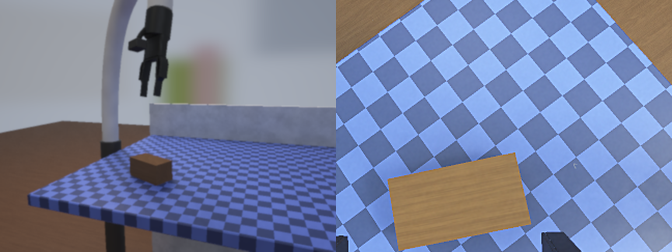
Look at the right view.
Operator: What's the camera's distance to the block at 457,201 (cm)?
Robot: 28.6 centimetres.
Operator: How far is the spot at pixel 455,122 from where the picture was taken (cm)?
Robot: 35.2 centimetres from the camera.
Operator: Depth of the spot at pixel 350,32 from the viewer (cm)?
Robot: I'd say 106.6 centimetres.
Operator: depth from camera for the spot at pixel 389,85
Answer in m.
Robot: 0.356 metres, roughly.
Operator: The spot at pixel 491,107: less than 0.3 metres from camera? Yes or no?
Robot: No
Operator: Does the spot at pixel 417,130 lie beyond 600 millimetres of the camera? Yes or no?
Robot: No
